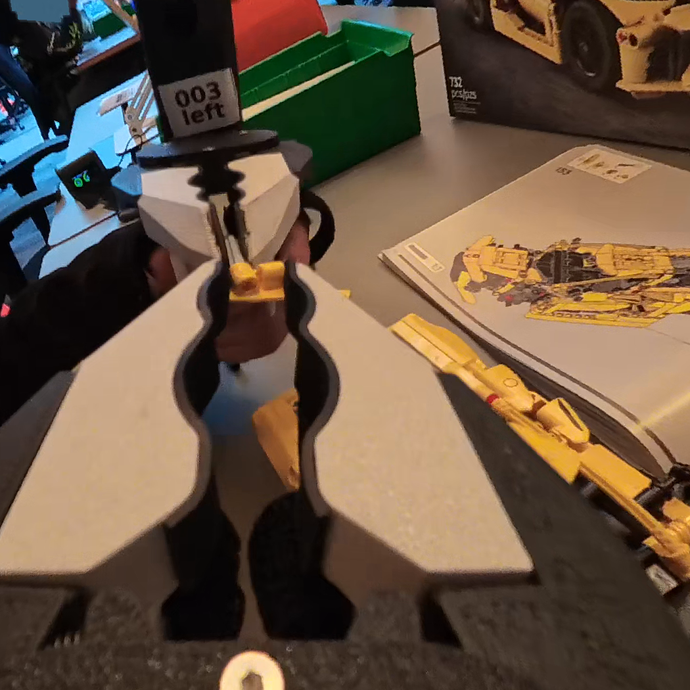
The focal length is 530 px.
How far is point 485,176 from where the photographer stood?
483 millimetres

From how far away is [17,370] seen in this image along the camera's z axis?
32.4 cm

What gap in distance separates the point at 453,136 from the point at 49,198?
0.713 meters

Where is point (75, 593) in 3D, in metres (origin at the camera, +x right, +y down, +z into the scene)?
(-0.032, 0.029, 0.059)

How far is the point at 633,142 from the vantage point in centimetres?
44.9

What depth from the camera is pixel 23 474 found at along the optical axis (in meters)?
0.070

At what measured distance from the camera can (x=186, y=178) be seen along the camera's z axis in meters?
0.205

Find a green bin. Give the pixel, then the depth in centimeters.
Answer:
[340,94], 52.5 centimeters

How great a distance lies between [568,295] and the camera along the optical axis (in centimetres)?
34.2

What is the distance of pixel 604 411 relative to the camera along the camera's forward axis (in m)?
0.258

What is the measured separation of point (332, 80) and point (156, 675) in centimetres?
54.8

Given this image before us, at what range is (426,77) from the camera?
70.9cm

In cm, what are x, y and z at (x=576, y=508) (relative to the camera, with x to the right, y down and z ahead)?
(3.0, 2.1, 7.8)
